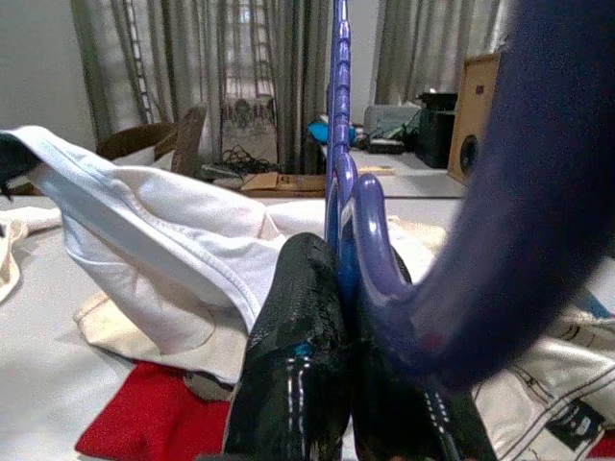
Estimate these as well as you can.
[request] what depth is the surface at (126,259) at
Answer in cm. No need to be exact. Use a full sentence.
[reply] The distance from the camera to the surface at (126,259) comes out to 26 centimetres.
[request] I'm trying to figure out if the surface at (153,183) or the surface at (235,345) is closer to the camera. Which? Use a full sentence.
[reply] When the surface at (153,183) and the surface at (235,345) are compared by distance to the camera, the closer is the surface at (153,183).
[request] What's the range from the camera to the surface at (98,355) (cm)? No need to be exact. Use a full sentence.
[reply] The estimated depth of the surface at (98,355) from the camera is 36 centimetres.
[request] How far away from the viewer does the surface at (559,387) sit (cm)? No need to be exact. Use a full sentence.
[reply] Looking through the camera, the surface at (559,387) is about 28 centimetres away.
